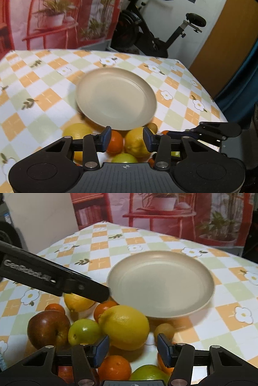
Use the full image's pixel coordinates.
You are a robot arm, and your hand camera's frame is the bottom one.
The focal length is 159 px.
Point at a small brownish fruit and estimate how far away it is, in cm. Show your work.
Position in the image: (164, 329)
Edges: (154, 333), (175, 330)
Size in pixels = √((175 − 154)² + (333 − 330)²) = 21 px
Actual size ≈ 2.9 cm
Depth = focal length × actual size / size in pixels = 159 × 2.9 / 21 = 22.0 cm
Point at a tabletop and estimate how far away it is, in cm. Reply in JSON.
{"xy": [235, 336], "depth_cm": 20.2}
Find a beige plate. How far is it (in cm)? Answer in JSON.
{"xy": [161, 283], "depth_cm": 29.8}
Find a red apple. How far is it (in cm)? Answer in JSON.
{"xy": [48, 328], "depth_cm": 18.1}
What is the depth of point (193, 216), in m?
0.861
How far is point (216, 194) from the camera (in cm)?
74.1
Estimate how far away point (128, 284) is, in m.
0.302
